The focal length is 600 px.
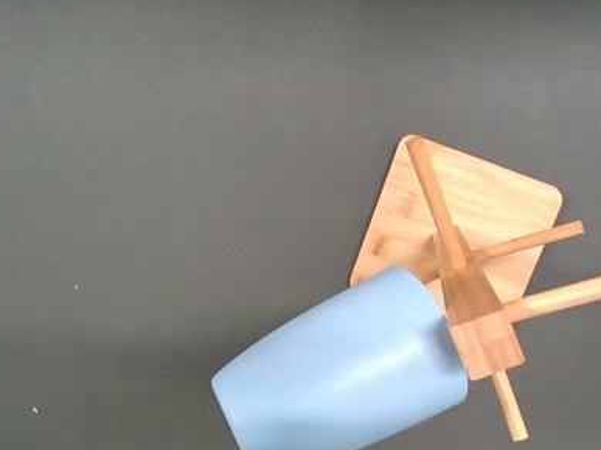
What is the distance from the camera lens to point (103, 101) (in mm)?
625

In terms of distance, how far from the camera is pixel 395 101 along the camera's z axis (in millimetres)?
569

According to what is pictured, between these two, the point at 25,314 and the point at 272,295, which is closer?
the point at 272,295

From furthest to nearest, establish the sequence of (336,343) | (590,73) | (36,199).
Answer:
(36,199)
(590,73)
(336,343)

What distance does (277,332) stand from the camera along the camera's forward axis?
0.950 ft

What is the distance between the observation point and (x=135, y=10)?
61.1 cm

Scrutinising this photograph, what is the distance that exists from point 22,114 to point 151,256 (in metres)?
0.190

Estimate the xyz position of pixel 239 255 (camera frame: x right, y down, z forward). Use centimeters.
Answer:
(-5.9, 3.1, 61.1)

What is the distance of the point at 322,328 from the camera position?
0.276m

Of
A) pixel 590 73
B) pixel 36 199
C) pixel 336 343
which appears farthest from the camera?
pixel 36 199

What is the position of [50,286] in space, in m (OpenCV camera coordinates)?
(-0.260, 0.066, 0.653)

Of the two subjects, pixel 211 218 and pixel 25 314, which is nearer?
pixel 211 218

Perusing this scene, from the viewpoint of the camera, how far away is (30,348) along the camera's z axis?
0.665 meters

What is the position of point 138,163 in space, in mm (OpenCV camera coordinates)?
(-158, -59, 623)

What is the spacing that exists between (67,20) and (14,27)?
0.055m

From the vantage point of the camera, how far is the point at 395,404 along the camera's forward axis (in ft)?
0.863

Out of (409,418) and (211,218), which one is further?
(211,218)

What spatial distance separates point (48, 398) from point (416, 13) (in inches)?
21.59

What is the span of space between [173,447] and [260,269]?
0.221 m

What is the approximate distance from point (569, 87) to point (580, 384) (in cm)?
28.3

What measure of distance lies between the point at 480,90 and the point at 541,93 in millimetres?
55

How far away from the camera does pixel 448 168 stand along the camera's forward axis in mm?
551

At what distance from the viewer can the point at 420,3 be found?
55.8 centimetres
